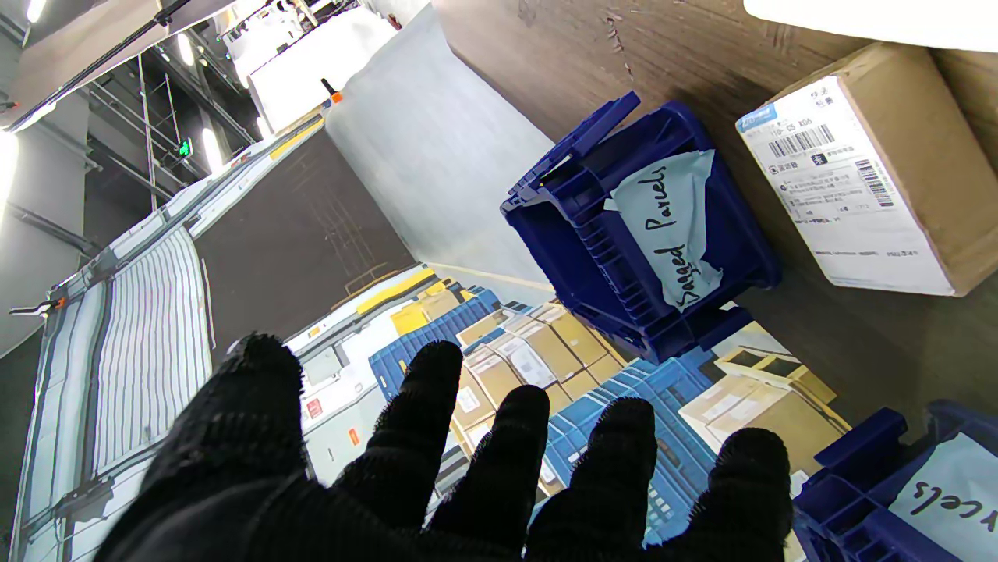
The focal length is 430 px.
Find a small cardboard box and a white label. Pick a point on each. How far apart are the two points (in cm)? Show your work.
Small cardboard box: at (861, 141), depth ≈ 20.7 cm
White label: at (805, 137), depth ≈ 23.2 cm
Offset in the image plane ≈ 1.4 cm
Depth offset = 23.2 − 20.7 = 2.5 cm
Distance = √(offset in the image plane² + depth offset²) = √(1.4² + 2.5²) = 2.9 cm
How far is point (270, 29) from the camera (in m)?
4.743
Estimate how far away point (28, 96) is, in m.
1.363
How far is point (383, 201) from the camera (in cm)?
85.0
